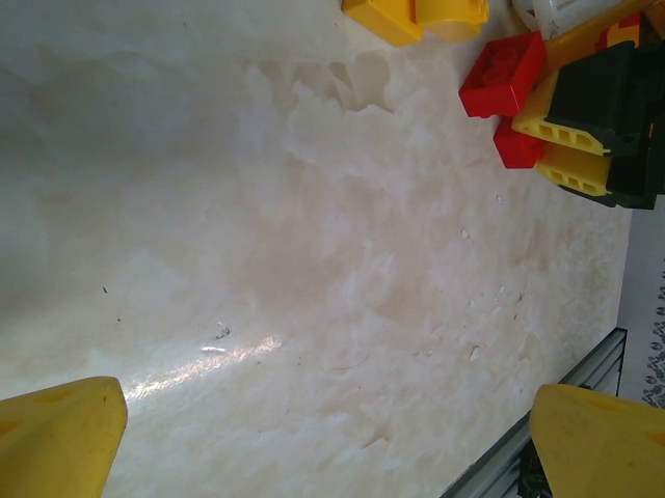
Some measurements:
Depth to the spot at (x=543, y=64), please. Roughly 24.7 cm from the viewpoint.
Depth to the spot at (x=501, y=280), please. Roughly 32.0 cm from the viewpoint.
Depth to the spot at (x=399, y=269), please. Roughly 22.8 cm from the viewpoint.
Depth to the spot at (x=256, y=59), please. Roughly 15.0 cm from the viewpoint.
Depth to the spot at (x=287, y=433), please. Roughly 18.7 cm from the viewpoint.
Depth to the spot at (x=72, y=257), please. Roughly 11.9 cm from the viewpoint.
